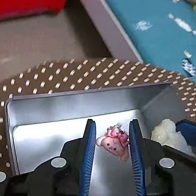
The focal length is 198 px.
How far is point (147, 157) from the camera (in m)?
0.084
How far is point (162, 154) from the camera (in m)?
0.088
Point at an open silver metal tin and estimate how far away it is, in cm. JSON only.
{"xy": [48, 123], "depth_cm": 17.8}
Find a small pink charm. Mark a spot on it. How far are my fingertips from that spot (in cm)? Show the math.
Where the fingertips would meet: at (111, 127), depth ≈ 13.1 cm
Small pink charm: at (113, 141), depth ≈ 13.3 cm
Forward = object depth - fingertip depth = 13.3 - 13.1 = 0.2 cm
Right of the fingertips ≈ 0.1 cm
Down from the fingertips ≈ 1.1 cm
Straight-line distance = √(forward² + right² + down²) = √(0.2² + 0.1² + 1.1²) = 1.1 cm
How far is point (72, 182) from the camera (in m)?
0.071
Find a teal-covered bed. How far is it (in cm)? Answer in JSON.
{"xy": [176, 19], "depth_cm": 93.2}
